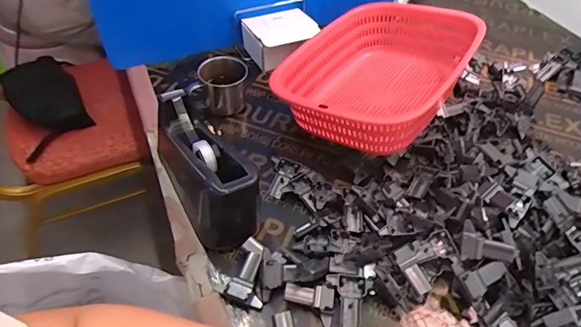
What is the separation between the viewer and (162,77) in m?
0.768

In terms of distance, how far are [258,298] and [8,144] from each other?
0.891m

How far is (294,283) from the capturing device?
0.484 m

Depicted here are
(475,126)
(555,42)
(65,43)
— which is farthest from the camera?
(65,43)

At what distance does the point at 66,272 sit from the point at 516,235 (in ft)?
2.025

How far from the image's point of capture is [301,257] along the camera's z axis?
50.2 centimetres

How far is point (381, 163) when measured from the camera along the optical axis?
0.597m

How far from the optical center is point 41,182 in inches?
40.28

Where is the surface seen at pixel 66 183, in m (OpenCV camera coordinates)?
(-0.542, 0.048, 1.032)

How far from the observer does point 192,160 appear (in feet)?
1.669

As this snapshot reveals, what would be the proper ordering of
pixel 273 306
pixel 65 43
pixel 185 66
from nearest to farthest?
1. pixel 273 306
2. pixel 185 66
3. pixel 65 43

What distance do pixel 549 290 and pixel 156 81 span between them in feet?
2.218

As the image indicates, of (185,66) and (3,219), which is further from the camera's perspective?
(3,219)

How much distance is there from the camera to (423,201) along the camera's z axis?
0.534 m

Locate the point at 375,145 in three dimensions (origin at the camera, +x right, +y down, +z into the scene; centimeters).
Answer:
(11.6, -2.5, 56.8)

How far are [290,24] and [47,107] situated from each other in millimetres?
705

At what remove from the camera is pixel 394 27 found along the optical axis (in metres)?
0.785

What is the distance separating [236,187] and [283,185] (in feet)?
0.433

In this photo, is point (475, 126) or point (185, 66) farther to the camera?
point (185, 66)

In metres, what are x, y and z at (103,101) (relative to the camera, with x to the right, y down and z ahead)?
(-0.502, -0.167, 1.140)

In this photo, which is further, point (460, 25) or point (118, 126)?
point (118, 126)

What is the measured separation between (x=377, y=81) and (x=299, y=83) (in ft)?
0.470

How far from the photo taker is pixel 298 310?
476 mm
